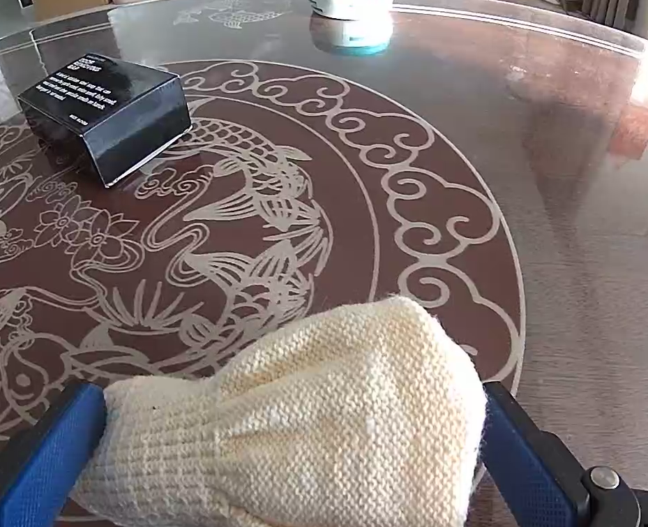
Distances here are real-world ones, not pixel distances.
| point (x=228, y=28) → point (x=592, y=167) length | 29.2cm. |
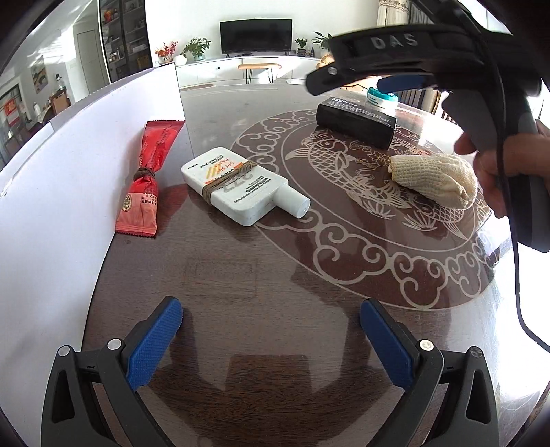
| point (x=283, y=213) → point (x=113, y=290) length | 14.1cm. |
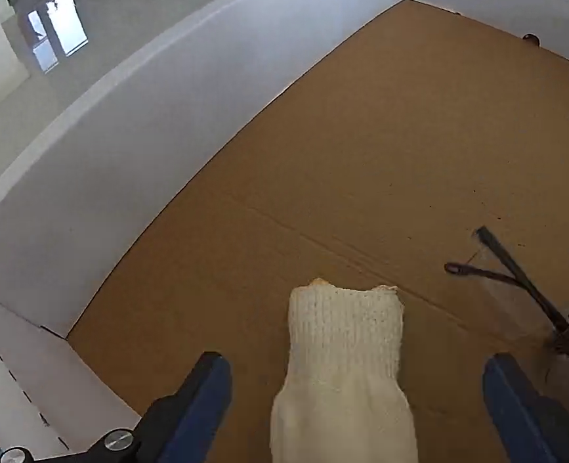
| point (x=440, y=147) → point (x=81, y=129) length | 21.4cm. |
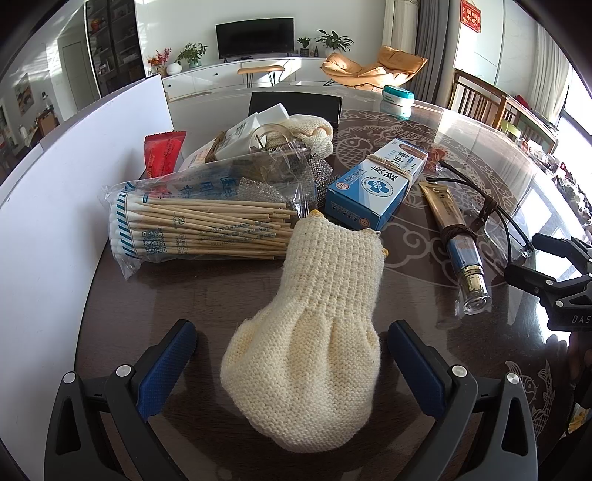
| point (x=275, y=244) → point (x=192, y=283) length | 5.6cm. |
